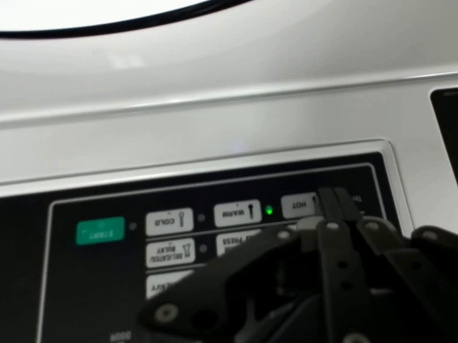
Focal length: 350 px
The width across the green START button works out to 1 centimetre.
Seen from the camera, the green START button lies at a depth of 17 centimetres.
The length of the green START button is about 2 centimetres.
